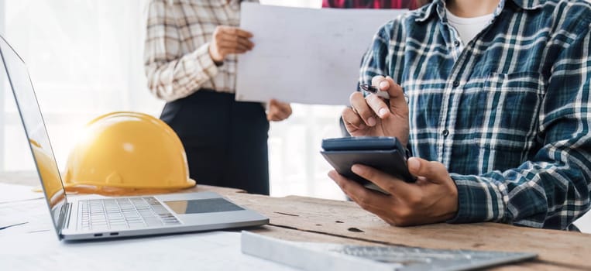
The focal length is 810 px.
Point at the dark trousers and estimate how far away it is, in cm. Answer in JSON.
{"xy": [222, 139], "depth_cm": 210.8}
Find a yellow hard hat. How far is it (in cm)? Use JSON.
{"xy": [127, 156], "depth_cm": 152.1}
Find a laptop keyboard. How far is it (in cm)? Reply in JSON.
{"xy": [123, 214], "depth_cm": 121.5}
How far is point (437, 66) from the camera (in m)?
1.535
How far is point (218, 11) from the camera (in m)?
2.116
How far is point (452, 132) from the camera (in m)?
1.490
